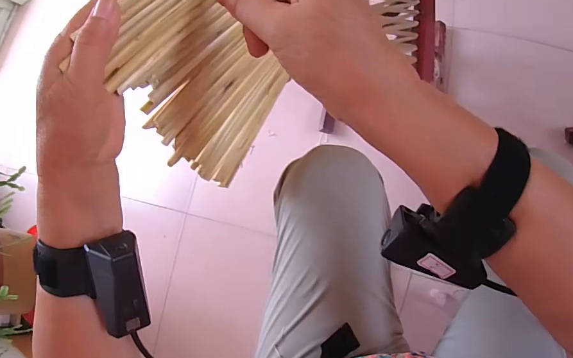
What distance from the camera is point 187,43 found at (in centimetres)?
27.8

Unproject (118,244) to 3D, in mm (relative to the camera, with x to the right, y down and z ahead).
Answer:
(-98, 37, 214)

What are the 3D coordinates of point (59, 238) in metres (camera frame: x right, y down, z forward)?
(-0.146, 0.035, 0.222)

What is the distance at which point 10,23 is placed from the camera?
2015mm

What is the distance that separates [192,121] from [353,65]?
0.743 ft

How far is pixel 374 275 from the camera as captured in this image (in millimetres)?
422

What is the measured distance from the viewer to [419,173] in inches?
7.43

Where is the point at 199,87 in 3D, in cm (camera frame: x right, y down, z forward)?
(-7.5, -8.2, 34.0)

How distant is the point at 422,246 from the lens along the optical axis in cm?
22.6

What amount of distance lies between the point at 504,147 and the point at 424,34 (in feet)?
1.554

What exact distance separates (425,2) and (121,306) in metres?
0.631

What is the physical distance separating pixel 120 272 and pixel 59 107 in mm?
104

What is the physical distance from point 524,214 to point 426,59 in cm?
46.5

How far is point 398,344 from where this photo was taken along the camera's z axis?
42.6cm

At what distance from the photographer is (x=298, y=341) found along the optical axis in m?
0.396

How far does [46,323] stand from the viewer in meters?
0.232

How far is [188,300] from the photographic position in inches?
40.59
